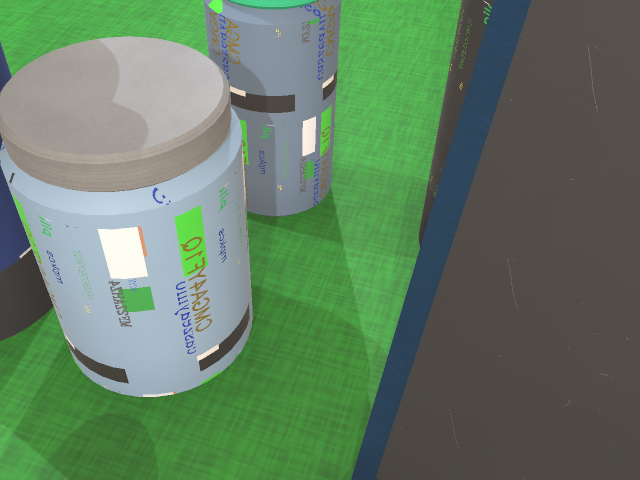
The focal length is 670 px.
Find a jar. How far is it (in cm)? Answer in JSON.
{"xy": [134, 208], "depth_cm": 21.7}
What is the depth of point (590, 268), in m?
0.178
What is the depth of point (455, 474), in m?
0.229
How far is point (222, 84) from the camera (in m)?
0.236
